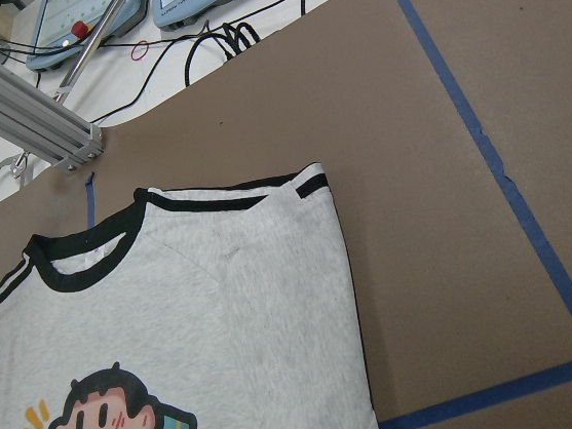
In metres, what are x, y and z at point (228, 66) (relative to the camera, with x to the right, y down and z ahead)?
(-0.065, -0.167, 0.532)

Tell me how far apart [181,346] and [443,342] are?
0.220m

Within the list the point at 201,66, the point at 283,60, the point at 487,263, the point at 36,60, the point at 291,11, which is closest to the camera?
the point at 487,263

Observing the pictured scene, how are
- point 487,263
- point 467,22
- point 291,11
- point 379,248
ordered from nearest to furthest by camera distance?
point 487,263
point 379,248
point 467,22
point 291,11

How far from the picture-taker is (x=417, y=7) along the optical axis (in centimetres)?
43.9

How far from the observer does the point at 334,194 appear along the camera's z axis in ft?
1.330

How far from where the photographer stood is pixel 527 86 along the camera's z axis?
0.360 m

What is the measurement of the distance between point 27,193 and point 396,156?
48.6cm

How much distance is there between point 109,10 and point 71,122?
0.365m

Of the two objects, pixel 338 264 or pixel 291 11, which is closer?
pixel 338 264

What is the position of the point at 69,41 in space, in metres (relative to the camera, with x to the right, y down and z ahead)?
(-0.401, -0.320, 0.874)

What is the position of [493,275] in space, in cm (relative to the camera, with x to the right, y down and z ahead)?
(14.0, 4.1, 32.0)

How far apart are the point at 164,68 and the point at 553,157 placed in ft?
2.027

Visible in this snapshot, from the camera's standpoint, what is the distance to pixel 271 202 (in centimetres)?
42.0

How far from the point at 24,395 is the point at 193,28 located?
22.72 inches

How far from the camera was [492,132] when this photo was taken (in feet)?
1.178

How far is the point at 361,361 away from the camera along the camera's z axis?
334 millimetres

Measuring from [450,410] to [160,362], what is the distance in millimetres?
243

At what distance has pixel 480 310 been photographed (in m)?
0.316

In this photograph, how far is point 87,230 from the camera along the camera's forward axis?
53.4 centimetres

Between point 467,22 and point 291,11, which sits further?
point 291,11

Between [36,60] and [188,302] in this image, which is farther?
[36,60]

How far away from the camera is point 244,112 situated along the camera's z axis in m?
0.493
